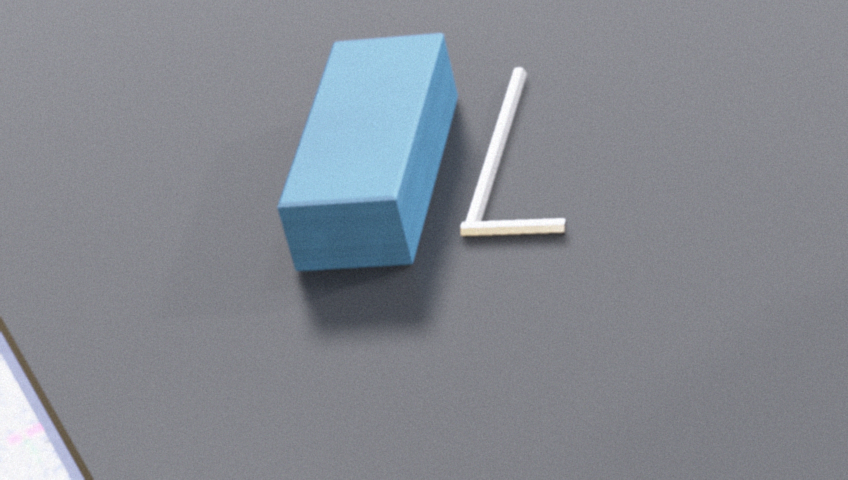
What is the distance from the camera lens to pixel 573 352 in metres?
0.69

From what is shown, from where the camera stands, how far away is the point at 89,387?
2.380 ft

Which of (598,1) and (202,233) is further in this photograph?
(598,1)

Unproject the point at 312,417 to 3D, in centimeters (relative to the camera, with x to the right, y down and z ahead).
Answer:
(-2.9, 4.6, 69.6)

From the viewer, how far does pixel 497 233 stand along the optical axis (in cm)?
74.1

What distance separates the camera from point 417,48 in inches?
30.88

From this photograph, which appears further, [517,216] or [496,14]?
[496,14]

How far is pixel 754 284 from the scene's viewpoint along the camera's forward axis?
0.70m

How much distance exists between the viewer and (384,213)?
730mm

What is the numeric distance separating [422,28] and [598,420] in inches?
8.12

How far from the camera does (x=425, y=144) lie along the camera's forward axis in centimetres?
76.1

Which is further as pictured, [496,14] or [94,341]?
[496,14]

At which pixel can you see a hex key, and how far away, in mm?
(488, 176), 761 mm

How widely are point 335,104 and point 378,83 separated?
0.01 m

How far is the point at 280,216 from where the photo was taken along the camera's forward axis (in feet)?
2.42

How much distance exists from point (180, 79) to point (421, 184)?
123 mm

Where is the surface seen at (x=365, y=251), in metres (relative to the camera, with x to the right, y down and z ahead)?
(-0.016, 0.003, 0.739)

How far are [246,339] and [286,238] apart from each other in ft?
0.10
